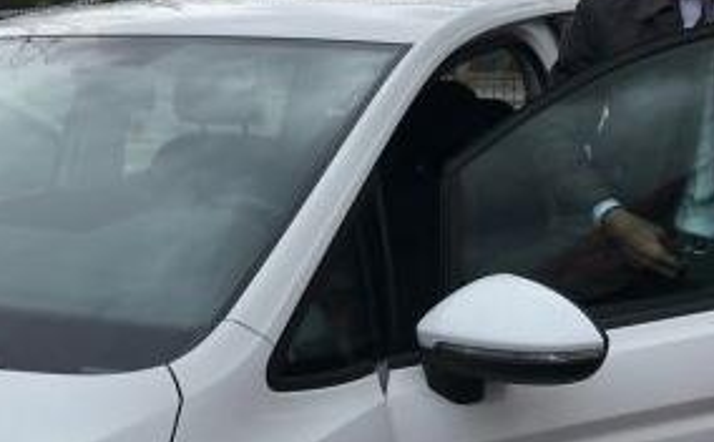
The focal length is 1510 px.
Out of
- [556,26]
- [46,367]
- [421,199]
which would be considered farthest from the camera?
[556,26]

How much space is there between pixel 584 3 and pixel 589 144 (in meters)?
0.56

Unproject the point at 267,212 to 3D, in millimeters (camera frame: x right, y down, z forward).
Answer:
(-139, -14, 2352)

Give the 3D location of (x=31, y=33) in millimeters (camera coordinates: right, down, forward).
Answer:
(-682, -392, 3126)

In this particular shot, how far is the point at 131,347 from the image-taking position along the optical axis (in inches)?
84.3

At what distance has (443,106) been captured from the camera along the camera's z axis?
2.86 metres

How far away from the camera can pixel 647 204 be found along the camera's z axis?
108 inches

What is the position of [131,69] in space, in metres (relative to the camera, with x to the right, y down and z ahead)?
(-0.43, -0.29, 2.83)

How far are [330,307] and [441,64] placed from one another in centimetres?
61

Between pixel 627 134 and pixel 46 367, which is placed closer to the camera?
pixel 46 367

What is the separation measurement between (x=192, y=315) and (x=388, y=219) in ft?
1.37

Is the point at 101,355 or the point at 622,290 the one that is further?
the point at 622,290

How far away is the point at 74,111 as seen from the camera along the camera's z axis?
2763 millimetres

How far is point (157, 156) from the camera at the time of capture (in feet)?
8.60

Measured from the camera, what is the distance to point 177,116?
8.76ft

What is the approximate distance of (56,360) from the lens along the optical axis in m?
2.12

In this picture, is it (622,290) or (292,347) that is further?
(622,290)

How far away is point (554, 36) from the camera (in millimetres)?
3223

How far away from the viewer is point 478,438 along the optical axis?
7.68ft

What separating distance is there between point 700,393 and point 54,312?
109 cm

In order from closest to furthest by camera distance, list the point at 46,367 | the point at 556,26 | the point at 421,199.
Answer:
the point at 46,367 → the point at 421,199 → the point at 556,26

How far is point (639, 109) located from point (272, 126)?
0.69m

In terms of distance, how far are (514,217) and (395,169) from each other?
0.23m
